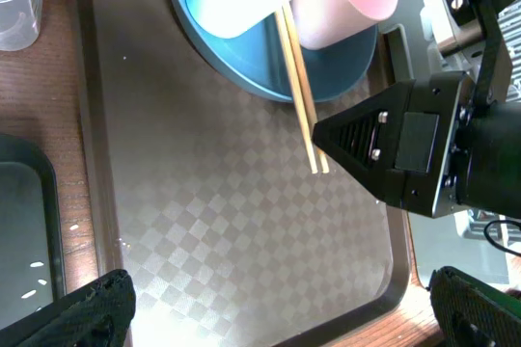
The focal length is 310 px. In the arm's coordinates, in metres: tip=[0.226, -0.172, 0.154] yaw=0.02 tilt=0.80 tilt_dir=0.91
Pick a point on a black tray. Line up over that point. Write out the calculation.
Black tray: at (14, 232)
Where the gripper would land: (160, 243)
Gap right in the image: about -0.085 m
Gap up in the image: about 0.010 m
Image right, in the arm's axes = (cos(yaw), sin(yaw)) = (cos(0.02), sin(0.02)) = (1.000, 0.020)
Image up, in the arm's axes = (-sin(yaw), cos(yaw)) = (-0.020, 1.000)
Move = gap right * image right + gap up * image up = -0.085 * (1.000, 0.020) + 0.010 * (-0.020, 1.000) = (-0.085, 0.008) m
Target = tip + move = (0.226, -0.172) + (-0.085, 0.008) = (0.141, -0.164) m
Distance to move = sqrt((-0.085)^2 + 0.008^2) = 0.085 m
Already lined up (within 0.02 m)? 0.085 >= 0.02, so no
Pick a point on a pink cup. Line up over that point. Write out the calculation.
Pink cup: at (330, 19)
Where the gripper would land: (160, 243)
Gap right in the image: about 0.110 m
Gap up in the image: about 0.182 m
Image right, in the arm's axes = (cos(yaw), sin(yaw)) = (cos(0.02), sin(0.02)) = (1.000, 0.020)
Image up, in the arm's axes = (-sin(yaw), cos(yaw)) = (-0.020, 1.000)
Move = gap right * image right + gap up * image up = 0.110 * (1.000, 0.020) + 0.182 * (-0.020, 1.000) = (0.106, 0.184) m
Target = tip + move = (0.226, -0.172) + (0.106, 0.184) = (0.332, 0.012) m
Distance to move = sqrt(0.106^2 + 0.184^2) = 0.212 m
Already lined up (within 0.02 m)? 0.212 >= 0.02, so no
